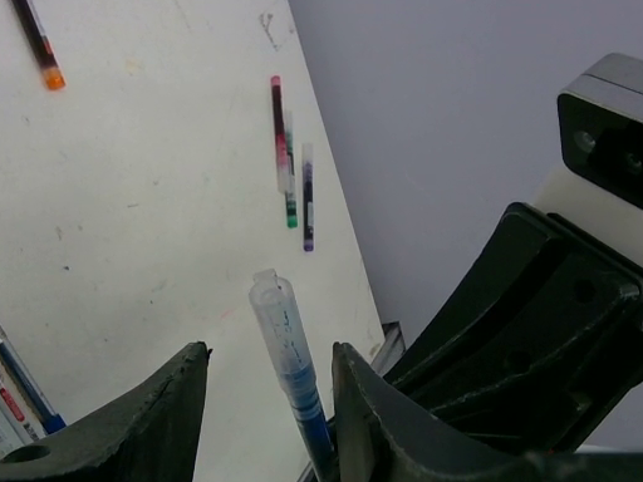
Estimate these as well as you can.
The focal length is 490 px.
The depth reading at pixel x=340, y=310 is 60 cm.
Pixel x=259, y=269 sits 45 cm from the camera.
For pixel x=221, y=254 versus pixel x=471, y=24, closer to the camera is pixel x=221, y=254.
